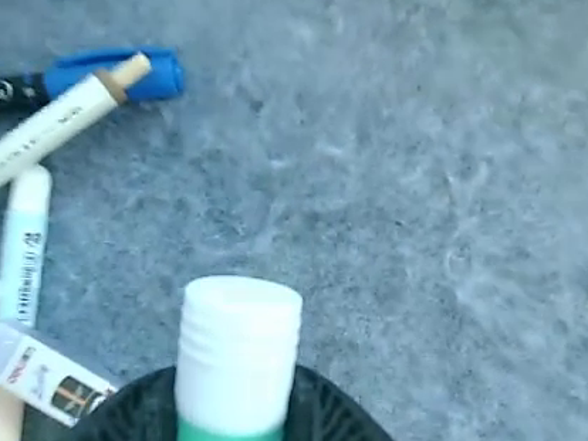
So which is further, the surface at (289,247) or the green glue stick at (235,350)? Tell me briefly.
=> The more distant is the surface at (289,247).
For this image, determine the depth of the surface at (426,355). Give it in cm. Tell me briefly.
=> It's about 18.8 cm away.
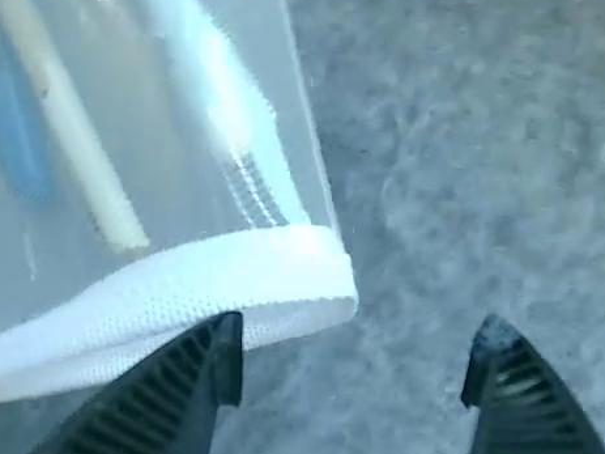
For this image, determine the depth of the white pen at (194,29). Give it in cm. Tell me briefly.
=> It's about 19.8 cm away.
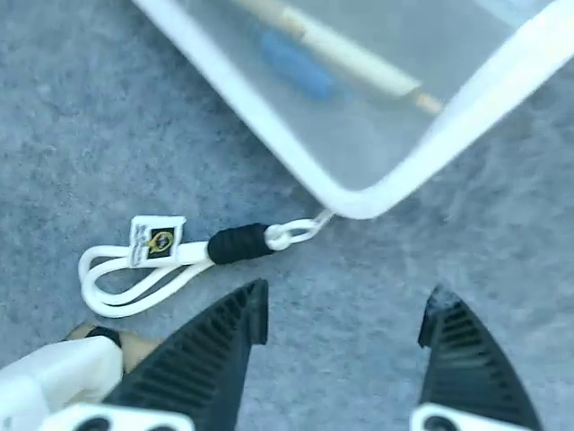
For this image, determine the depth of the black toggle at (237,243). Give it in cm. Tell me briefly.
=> It's about 19.8 cm away.
